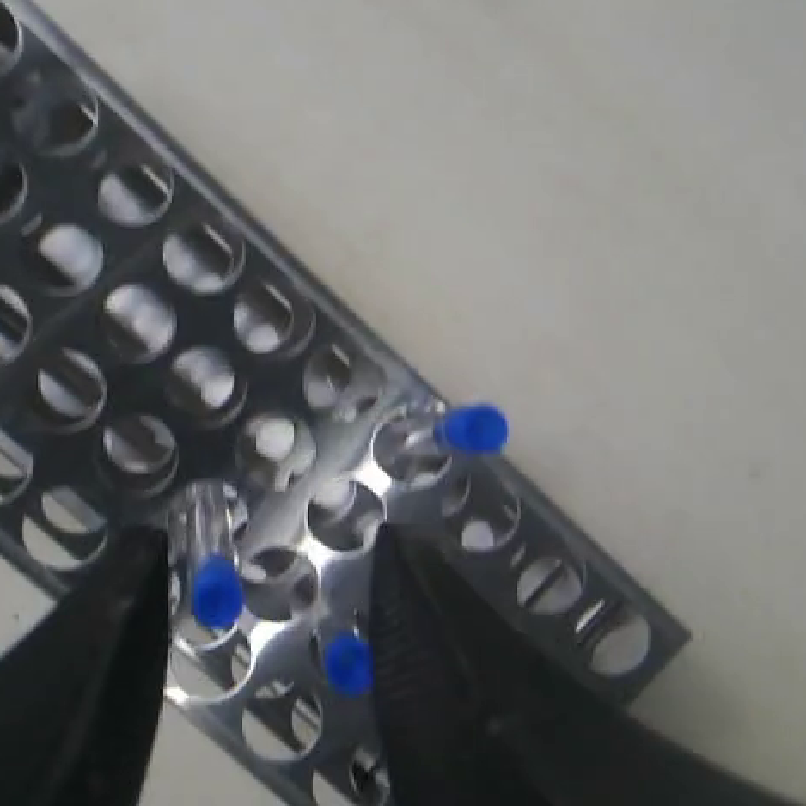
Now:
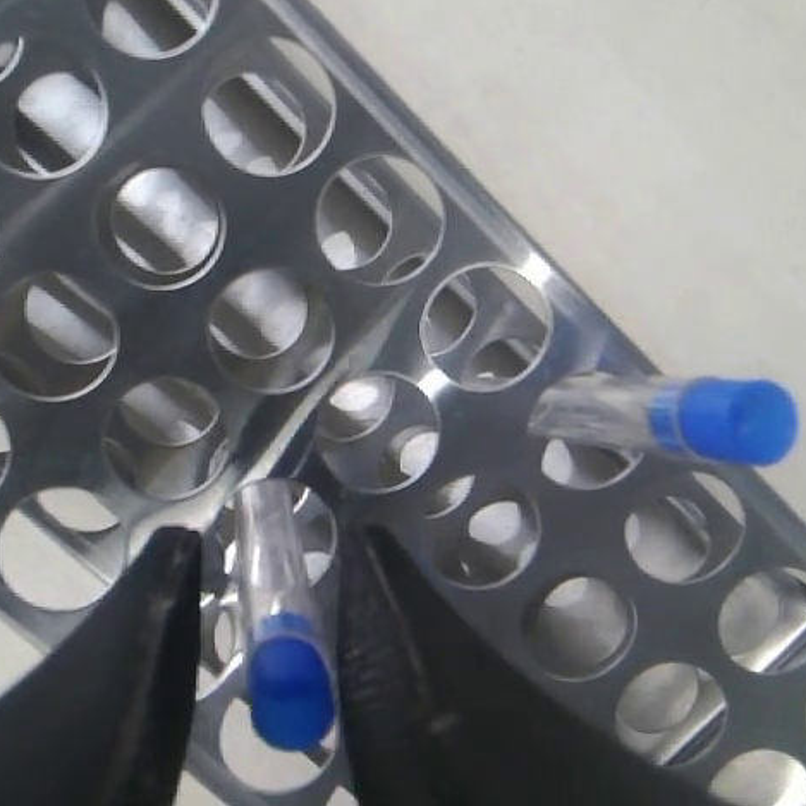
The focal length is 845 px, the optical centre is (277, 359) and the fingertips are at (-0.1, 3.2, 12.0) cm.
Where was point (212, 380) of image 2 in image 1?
[168, 418]
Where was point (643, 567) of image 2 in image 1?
[463, 543]
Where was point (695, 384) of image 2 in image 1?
[453, 408]
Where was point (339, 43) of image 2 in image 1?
[250, 218]
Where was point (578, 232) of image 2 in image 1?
[435, 329]
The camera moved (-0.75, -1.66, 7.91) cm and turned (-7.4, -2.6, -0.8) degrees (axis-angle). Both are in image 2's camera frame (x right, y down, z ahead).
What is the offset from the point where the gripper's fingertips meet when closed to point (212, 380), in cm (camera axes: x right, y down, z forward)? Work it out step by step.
Same point in image 1: (168, 418)
Lens distortion: small
Corrected for the turn = (168, 418) rotated by (7.4, 2.6, 0.8) degrees = (207, 307)
Shift in y = 307 − 380 = -73 px
Pixels from centre = 307 − 359 = -52 px
Depth = (focal length × move down − pixels from centre × move ahead) / shift = (845 × (-1.66) − (-52) × 7.91) / (-73) = (-1402.7 − (-411.32)) / (-73) = -991.38 / (-73) = 13.6 cm
Right of the camera = (x − centre x) × depth / focal length = (212 − 277) × 13.6 / 845 = -1.0 cm
Down from the camera = (y − centre y) × depth / focal length = (380 − 359) × 13.6 / 845 = 0.3 cm
Offset = (right, down, depth) − fingertips = (-1.0, 0.3, 13.6) − (-0.1, 3.2, 12.0) = (-0.9, -2.9, 1.6) cm
If I closed now, would that point be between the fingertips? no
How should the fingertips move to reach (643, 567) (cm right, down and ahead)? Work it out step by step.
Same point in image 1: (463, 543)
Lens distortion: small
Corrected for the turn = (463, 543) rotated by (7.4, 2.6, 0.8) degrees = (498, 435)
Shift in x = 498 − 643 = -145 px
Pixels from centre = 498 − 277 = 221 px
Depth = (focal length × move right − pixels from centre × move ahead) / shift = (845 × (-0.75) − 221 × 7.91) / (-145) = (-633.75 − 1748.11) / (-145) = -2381.86 / (-145) = 16.4 cm
Right of the camera = (x − centre x) × depth / focal length = (643 − 277) × 16.4 / 845 = 7.1 cm
Down from the camera = (y − centre y) × depth / focal length = (567 − 359) × 16.4 / 845 = 4.0 cm
Offset = (right, down, depth) − fingertips = (7.1, 4.0, 16.4) − (-0.1, 3.2, 12.0) = (7.2, 0.8, 4.4) cm
If I closed now, would that point be between the fingertips? no
